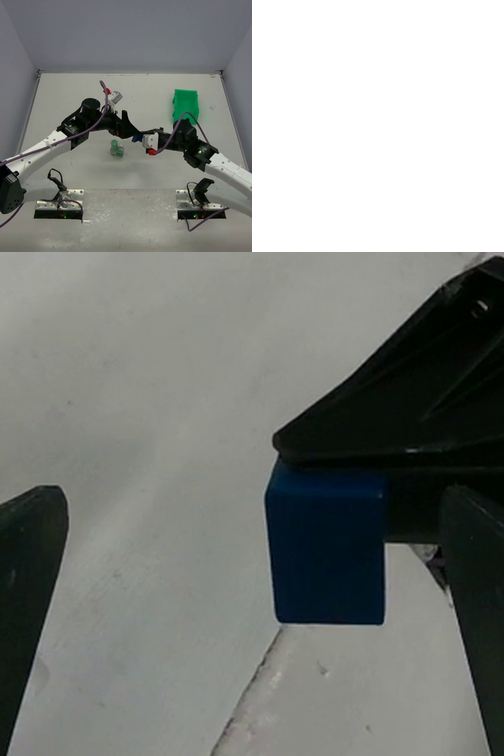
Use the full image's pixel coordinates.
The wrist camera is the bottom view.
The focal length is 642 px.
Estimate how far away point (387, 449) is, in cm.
16.3
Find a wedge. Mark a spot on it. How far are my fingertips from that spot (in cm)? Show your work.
Where the fingertips would meet: pixel (246, 530), depth ≈ 14.8 cm
Wedge: pixel (324, 551), depth ≈ 16.1 cm
Ahead = object depth - fingertip depth = 16.1 - 14.8 = 1.3 cm
Right of the fingertips ≈ 1.9 cm
Down from the fingertips ≈ 0.8 cm
Straight-line distance = √(ahead² + right² + down²) = √(1.3² + 1.9² + 0.8²) = 2.4 cm
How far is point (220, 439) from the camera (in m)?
0.422
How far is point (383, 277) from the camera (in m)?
0.561
